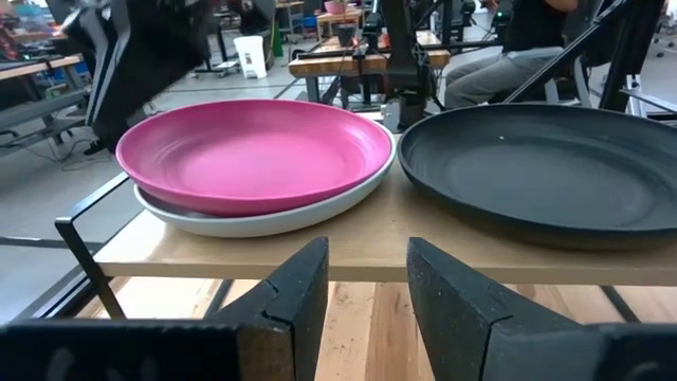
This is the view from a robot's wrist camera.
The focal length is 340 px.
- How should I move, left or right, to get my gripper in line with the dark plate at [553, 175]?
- right
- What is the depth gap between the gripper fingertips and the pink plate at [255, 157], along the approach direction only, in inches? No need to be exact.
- 8in
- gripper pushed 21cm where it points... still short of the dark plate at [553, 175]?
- no
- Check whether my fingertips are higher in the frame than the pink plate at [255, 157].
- no
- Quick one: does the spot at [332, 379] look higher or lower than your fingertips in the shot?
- lower
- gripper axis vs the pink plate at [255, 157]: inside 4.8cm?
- no
